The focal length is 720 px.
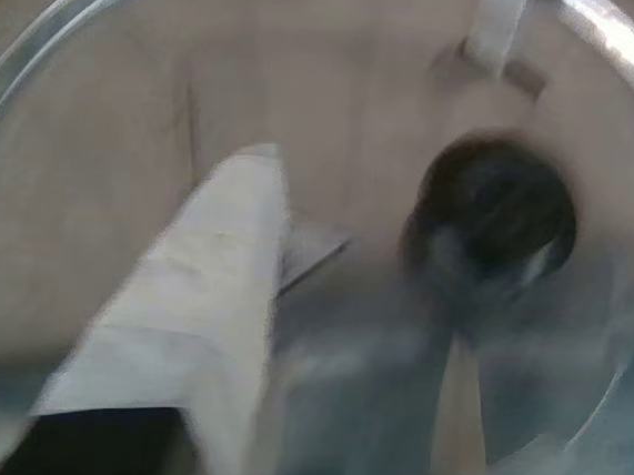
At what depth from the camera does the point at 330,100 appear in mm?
229

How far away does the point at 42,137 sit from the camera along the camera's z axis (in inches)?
8.75

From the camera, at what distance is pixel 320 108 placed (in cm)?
22.9

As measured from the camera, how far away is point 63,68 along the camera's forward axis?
230 millimetres
